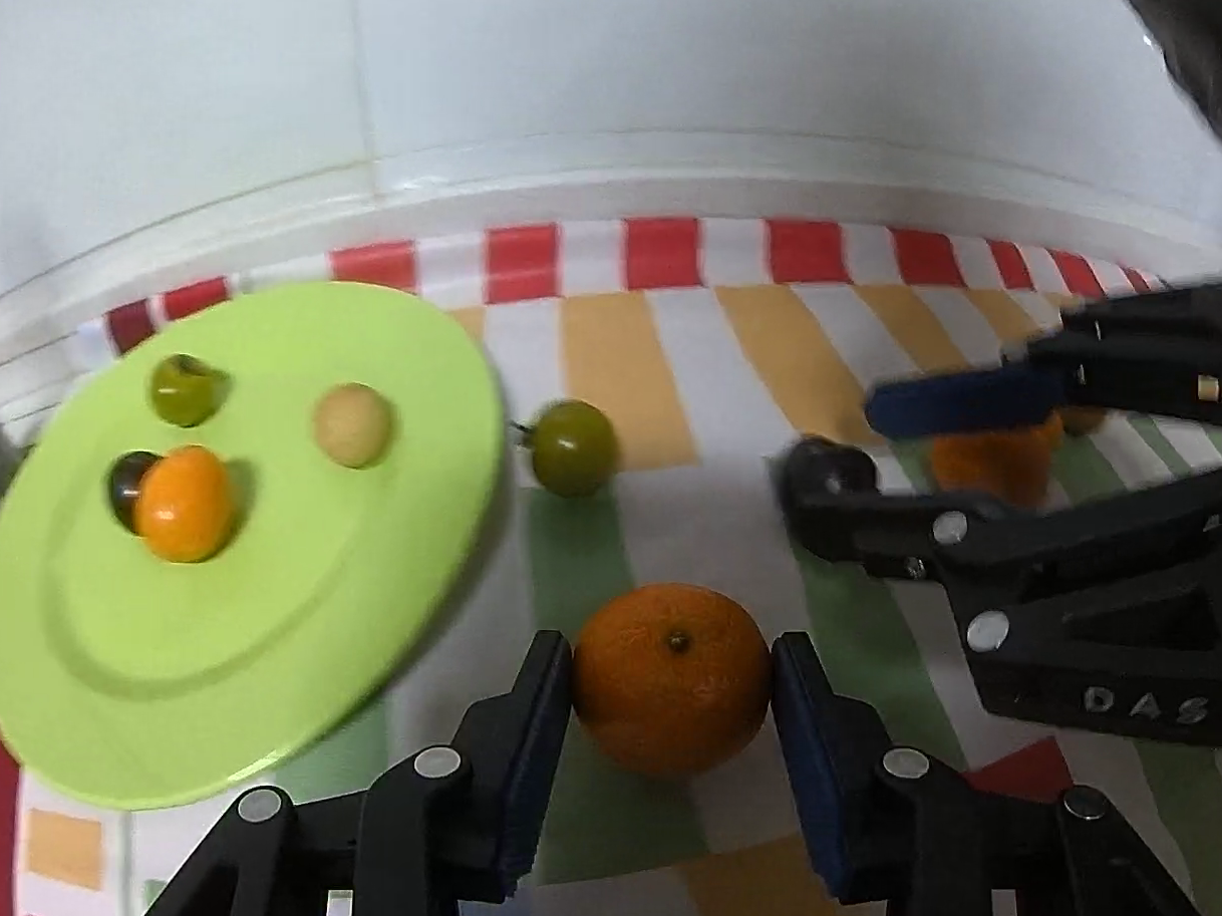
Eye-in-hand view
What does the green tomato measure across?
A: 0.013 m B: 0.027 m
B
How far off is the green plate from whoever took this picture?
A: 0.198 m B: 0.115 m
B
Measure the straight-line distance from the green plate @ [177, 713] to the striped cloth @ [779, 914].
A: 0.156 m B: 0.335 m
A
